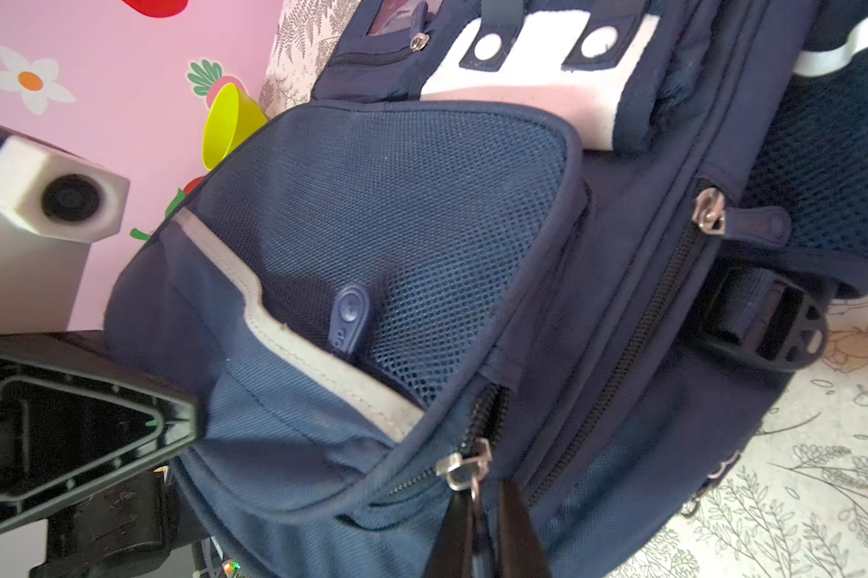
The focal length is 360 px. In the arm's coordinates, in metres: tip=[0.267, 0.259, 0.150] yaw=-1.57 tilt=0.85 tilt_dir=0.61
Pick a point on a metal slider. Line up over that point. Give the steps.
Metal slider: at (461, 468)
Going straight down, the gripper lands at: (483, 502)
Gap right in the picture ≈ 0.006 m (measured in the arm's xy plane; from this camera angle, the point appears left of the landing spot)
Gap up in the picture ≈ 0.012 m
Picture right, in the arm's axes = (cos(yaw), sin(yaw)) = (cos(-1.57), sin(-1.57)) = (0.001, -1.000)
Picture up, in the arm's axes = (-sin(yaw), cos(yaw)) = (1.000, 0.001)
Move = gap right · picture right + gap up · picture up = 0.006 · (0.001, -1.000) + 0.012 · (1.000, 0.001) = (0.012, -0.006) m
Goal = tip + move = (0.267, 0.259) + (0.012, -0.006) = (0.279, 0.253) m
Length of the move = √(0.012² + (-0.006)²) = 0.013 m
Lined up already (within 0.02 m)? 0.013 < 0.02, so yes
